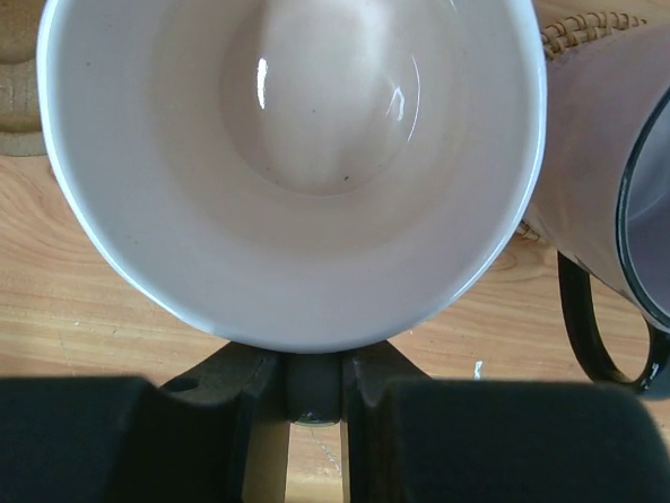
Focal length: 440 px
- Checking: how far is the surface at (22, 234) from my camera right now? A rough figure will do.
- 19 centimeters
- For the surface at (37, 96) and the surface at (548, 337), whose distance to the camera is larger?
- the surface at (548, 337)
- How far back from the lens is the surface at (505, 425)? A rough figure will do.
- 3 centimeters
- Estimate the camera's range to the surface at (16, 176). A rough figure will do.
- 19 centimeters
- How far apart, point to point, are the surface at (548, 337) and the surface at (505, 425)? A rough figure will do.
- 22 centimeters
